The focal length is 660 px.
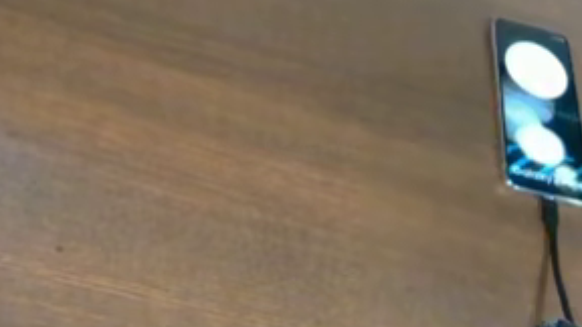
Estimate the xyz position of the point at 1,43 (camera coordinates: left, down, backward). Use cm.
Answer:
(19.9, -8.2, -43.1)

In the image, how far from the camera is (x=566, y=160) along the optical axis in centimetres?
52.5

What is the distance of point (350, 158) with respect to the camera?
18.57 inches

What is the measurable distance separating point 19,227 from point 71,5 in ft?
0.575

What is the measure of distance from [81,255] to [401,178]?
0.226 m

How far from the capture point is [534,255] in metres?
0.480

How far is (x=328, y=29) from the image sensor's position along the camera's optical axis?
52.3 centimetres

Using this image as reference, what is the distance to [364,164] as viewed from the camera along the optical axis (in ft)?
1.555

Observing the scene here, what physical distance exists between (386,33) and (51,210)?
11.86 inches

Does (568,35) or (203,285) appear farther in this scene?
(568,35)

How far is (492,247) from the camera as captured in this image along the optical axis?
0.472m

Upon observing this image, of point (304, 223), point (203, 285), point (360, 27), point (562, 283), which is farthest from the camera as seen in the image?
point (360, 27)

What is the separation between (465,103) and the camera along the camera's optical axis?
1.731ft

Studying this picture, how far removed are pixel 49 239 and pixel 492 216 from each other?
0.995 feet

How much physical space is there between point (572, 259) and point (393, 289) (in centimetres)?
14.5

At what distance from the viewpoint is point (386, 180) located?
47.3 cm

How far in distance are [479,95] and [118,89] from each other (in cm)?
28.5

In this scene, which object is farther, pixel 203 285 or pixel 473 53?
pixel 473 53

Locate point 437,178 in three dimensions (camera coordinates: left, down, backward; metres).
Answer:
(-0.104, 0.010, -0.487)

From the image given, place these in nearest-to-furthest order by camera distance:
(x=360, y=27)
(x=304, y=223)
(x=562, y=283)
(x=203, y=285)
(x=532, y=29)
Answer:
(x=203, y=285) < (x=304, y=223) < (x=562, y=283) < (x=360, y=27) < (x=532, y=29)

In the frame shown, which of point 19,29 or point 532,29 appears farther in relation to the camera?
point 532,29

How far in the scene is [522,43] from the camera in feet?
1.876

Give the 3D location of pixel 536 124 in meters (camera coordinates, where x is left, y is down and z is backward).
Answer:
(-0.192, -0.032, -0.533)
